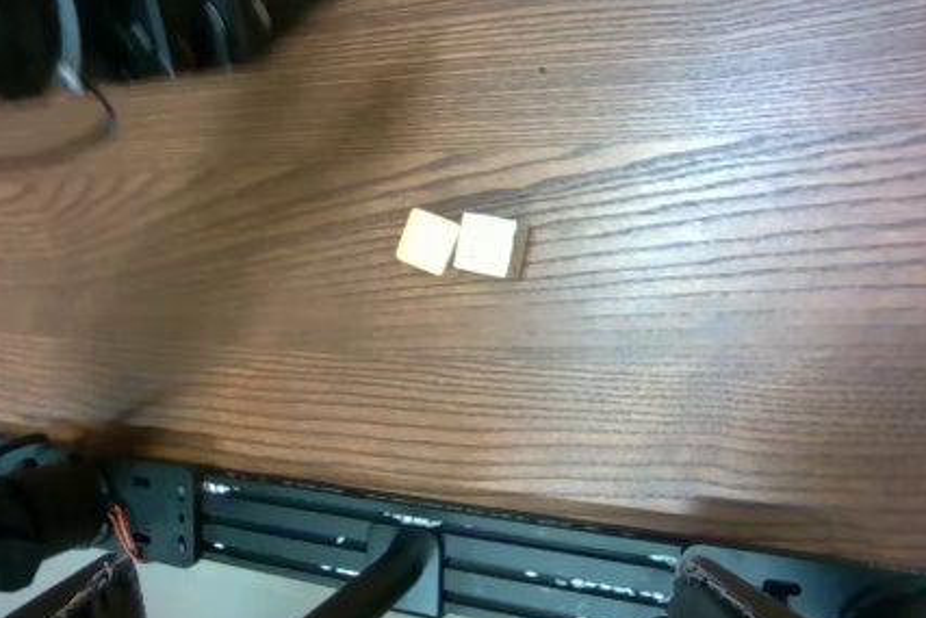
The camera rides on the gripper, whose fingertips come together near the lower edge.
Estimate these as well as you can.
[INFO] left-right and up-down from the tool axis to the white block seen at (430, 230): 0.014 m right, then 0.037 m down.
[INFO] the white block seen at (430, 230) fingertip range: 0.307 m.
